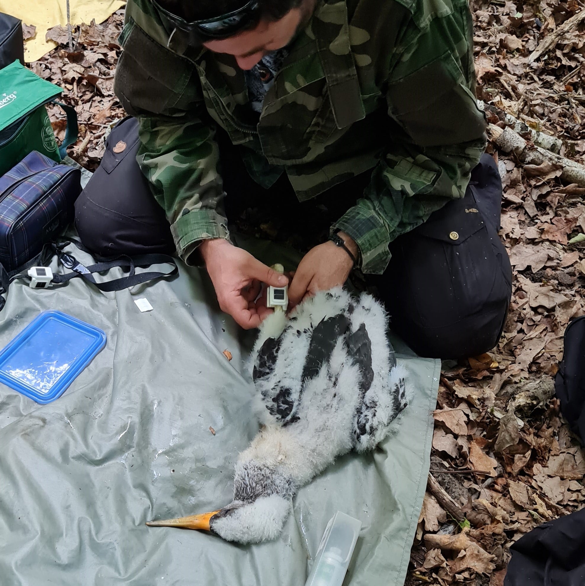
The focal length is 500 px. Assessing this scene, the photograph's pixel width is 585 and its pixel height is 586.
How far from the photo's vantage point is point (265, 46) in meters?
1.48

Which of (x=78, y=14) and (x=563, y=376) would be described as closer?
(x=563, y=376)

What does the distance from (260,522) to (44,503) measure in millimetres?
781

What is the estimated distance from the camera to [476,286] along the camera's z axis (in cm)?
232

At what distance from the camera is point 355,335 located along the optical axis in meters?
2.04

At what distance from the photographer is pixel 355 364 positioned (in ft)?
6.47

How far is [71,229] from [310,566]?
2089 mm

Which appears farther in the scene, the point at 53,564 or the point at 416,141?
the point at 416,141

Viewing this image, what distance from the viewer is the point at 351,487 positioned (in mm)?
1980

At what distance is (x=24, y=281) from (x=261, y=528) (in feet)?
5.47

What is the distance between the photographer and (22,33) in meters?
3.16

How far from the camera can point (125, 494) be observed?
1.88 m

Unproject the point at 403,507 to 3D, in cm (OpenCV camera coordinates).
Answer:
(42, 82, 190)

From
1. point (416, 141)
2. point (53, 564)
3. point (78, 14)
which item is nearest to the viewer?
point (53, 564)

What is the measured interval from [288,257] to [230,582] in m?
1.62

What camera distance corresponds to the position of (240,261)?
216 centimetres

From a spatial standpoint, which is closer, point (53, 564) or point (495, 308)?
point (53, 564)

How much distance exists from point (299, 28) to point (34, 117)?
1.78 metres

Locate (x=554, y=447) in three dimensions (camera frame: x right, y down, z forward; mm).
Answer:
(1167, 687, 2215)

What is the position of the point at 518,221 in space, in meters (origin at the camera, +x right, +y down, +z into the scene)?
(1.42, -0.45, 3.11)

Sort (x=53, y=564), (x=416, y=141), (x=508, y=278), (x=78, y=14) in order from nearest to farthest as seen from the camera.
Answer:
1. (x=53, y=564)
2. (x=416, y=141)
3. (x=508, y=278)
4. (x=78, y=14)

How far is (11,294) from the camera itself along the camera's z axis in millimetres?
2395

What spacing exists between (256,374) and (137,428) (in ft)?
1.75
